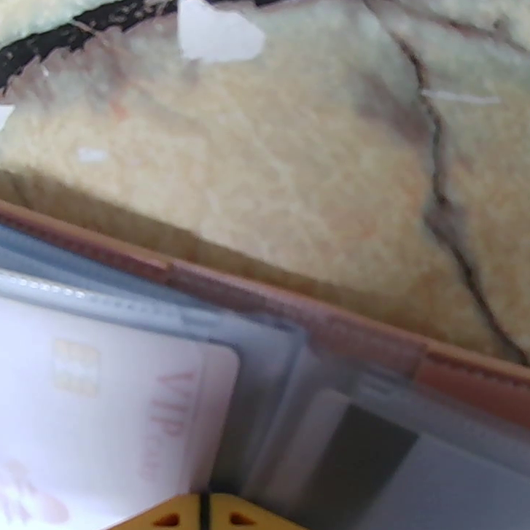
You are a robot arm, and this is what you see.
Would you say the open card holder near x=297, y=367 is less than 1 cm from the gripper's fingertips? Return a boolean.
false

